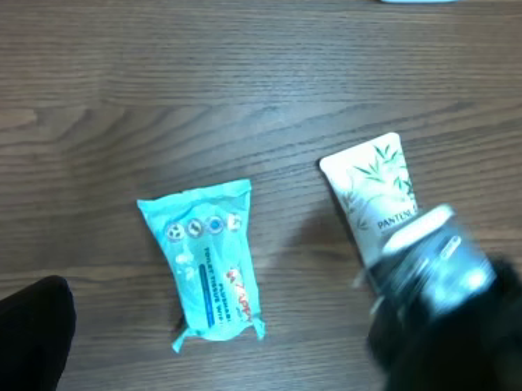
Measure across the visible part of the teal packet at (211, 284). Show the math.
Real size ≈ 11.6 cm
Opposite edges: (193, 190), (223, 340)
Size in the image = √((223 - 193)² + (340 - 190)²) = 153 px
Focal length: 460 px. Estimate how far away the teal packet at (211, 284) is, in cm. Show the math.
Distance = focal length × real size / size in the image = 460 × 11.6 / 153 = 34.9 cm
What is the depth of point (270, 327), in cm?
37.9
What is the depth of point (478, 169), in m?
0.426
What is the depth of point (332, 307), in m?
0.391
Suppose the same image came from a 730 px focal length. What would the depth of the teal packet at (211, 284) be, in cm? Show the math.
Distance = focal length × real size / size in the image = 730 × 11.6 / 153 = 55.3 cm
